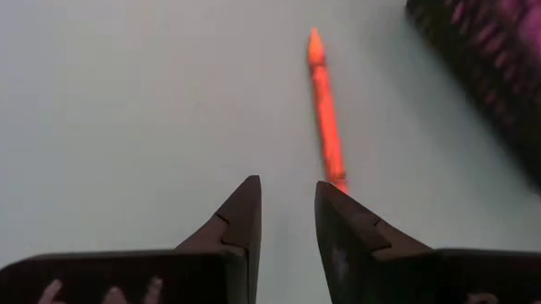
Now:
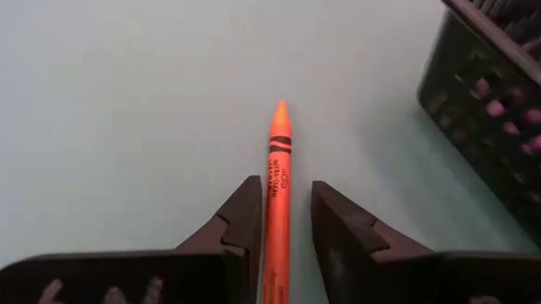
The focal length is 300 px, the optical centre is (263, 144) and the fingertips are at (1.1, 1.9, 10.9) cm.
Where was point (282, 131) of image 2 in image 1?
[319, 59]
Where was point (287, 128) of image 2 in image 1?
[322, 56]
